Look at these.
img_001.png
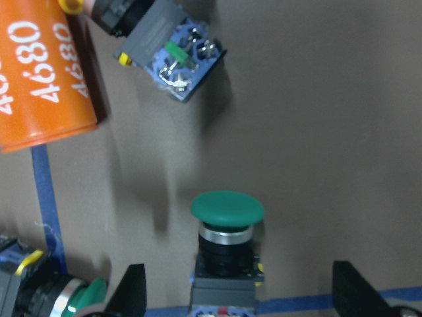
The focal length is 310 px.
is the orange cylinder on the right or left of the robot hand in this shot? left
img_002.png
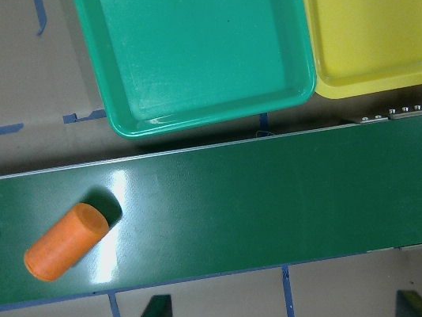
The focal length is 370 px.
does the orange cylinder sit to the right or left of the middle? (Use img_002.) left
